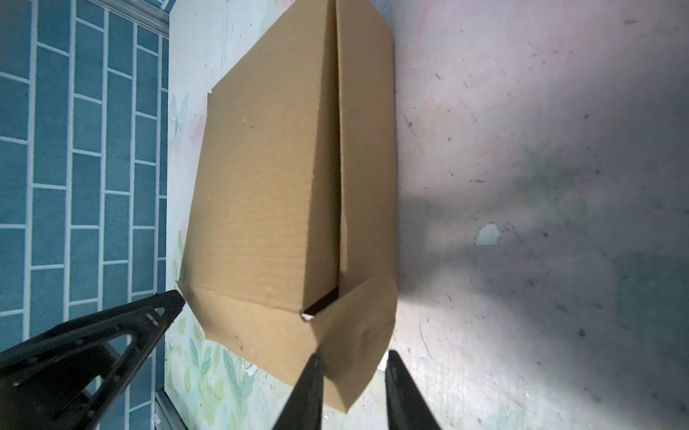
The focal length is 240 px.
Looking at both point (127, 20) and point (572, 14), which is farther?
point (127, 20)

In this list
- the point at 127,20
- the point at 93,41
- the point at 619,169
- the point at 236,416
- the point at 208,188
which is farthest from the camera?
the point at 127,20

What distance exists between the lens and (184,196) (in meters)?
0.420

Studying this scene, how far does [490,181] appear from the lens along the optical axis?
119 mm

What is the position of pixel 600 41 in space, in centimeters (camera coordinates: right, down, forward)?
(9.8, -6.8, 9.5)

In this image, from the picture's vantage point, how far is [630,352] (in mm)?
89

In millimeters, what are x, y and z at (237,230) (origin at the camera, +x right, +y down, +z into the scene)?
(-64, 3, 138)

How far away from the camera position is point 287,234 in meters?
0.105

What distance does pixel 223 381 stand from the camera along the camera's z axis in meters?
0.310

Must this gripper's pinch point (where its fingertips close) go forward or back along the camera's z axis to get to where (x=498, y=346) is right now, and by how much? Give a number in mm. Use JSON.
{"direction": "forward", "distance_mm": 21}

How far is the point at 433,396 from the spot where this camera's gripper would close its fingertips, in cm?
7.3

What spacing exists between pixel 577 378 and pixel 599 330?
2.1 cm

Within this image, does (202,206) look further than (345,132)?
Yes

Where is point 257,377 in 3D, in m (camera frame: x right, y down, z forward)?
(-0.099, 0.151, 0.256)

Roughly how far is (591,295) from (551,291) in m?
0.012

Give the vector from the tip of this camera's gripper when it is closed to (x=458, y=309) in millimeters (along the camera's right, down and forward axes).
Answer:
(57, -10, 33)

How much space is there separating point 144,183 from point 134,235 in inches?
4.05

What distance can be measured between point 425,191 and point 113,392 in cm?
20.1

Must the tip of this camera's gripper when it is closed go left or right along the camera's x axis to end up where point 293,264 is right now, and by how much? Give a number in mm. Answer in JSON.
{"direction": "left", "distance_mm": 22}

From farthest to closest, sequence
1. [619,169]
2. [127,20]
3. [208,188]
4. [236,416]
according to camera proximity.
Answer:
1. [127,20]
2. [236,416]
3. [208,188]
4. [619,169]

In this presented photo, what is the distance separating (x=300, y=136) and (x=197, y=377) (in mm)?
419

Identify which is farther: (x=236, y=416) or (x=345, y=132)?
(x=236, y=416)

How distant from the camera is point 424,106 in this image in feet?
0.460

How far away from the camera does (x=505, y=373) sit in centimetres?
11.3

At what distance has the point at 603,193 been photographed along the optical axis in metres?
0.094

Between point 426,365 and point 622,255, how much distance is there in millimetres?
99

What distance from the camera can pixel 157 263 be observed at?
0.529 m
